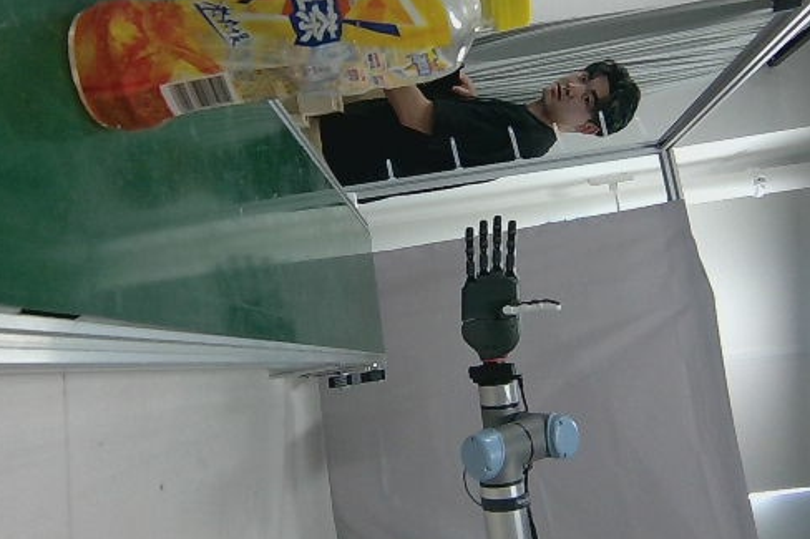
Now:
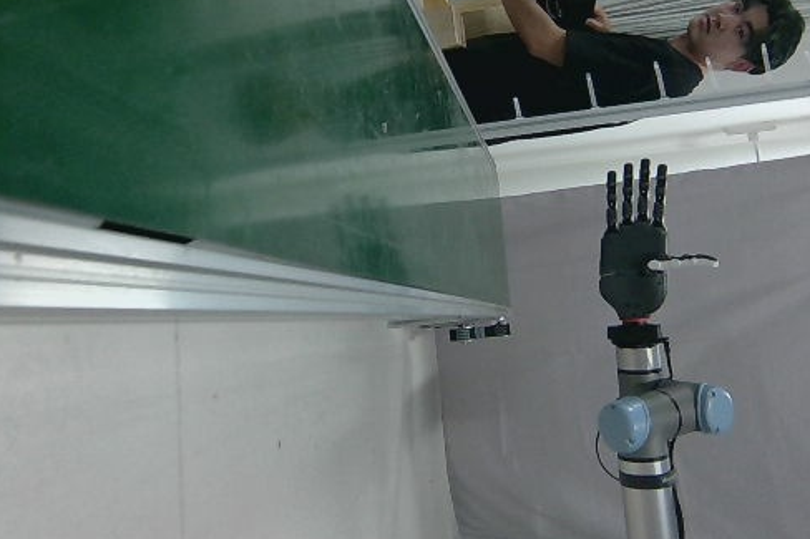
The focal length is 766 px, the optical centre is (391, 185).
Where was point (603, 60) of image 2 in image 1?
[467, 126]
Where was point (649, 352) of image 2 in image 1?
[507, 388]
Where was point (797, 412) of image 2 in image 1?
[642, 436]
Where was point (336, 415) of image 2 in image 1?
[216, 460]
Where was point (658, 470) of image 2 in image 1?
[513, 493]
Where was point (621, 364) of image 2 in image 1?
[483, 400]
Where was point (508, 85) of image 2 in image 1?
[383, 149]
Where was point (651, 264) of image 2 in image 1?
[505, 309]
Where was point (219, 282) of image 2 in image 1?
[98, 343]
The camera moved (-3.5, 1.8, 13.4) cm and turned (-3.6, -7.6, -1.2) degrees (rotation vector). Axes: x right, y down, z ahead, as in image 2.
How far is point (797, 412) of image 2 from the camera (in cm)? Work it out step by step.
In image 1: (642, 436)
Lens distortion: small
With the camera's turn undone = (642, 436) rotated by (3.6, 7.6, 1.2) degrees = (749, 402)
Parallax in x = 749 - 797 = -48 px
Pixels from centre = 749 - 391 = 358 px
Depth = (focal length * move right - pixels from centre * move ahead) / parallax = (766 * (-3.5) - 358 * 13.4) / (-48) = (-2681 - 4797.2) / (-48) = -7478.2 / (-48) = 155.8 cm
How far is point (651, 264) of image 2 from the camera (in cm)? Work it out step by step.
In image 1: (505, 309)
Lens distortion: small
With the camera's turn undone = (505, 309) rotated by (3.6, 7.6, 1.2) degrees = (608, 266)
Parallax in x = 608 - 651 = -43 px
Pixels from centre = 608 - 391 = 217 px
Depth = (focal length * move right - pixels from centre * move ahead) / parallax = (766 * (-3.5) - 217 * 13.4) / (-43) = (-2681 - 2907.8) / (-43) = -5588.8 / (-43) = 130.0 cm
